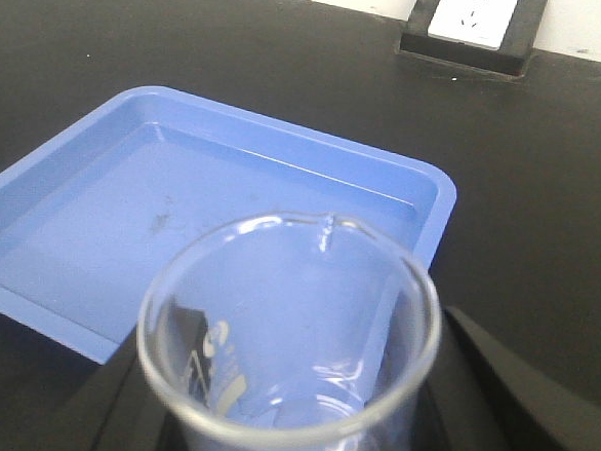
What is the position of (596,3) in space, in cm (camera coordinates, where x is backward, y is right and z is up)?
(-58.7, 34.3, 25.8)

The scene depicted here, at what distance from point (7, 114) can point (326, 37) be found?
1.264 feet

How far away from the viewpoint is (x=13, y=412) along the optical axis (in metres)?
0.291

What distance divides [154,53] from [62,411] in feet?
2.013

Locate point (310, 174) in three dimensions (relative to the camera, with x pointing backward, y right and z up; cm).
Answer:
(-44.5, 0.9, 4.5)

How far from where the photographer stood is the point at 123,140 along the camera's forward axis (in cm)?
47.6

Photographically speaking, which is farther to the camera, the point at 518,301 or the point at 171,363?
the point at 518,301

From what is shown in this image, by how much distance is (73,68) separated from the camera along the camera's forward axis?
599mm

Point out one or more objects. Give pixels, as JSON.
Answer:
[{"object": "beaker", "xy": [281, 321]}]

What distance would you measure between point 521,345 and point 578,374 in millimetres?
35

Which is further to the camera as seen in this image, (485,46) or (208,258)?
(485,46)

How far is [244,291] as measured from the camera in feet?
0.409

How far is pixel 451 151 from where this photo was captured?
1.580 feet

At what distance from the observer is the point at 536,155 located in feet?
1.574

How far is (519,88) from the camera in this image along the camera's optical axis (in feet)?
1.869

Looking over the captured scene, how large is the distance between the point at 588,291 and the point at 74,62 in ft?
1.927

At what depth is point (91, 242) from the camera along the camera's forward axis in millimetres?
384

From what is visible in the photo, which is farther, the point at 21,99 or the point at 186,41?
the point at 186,41
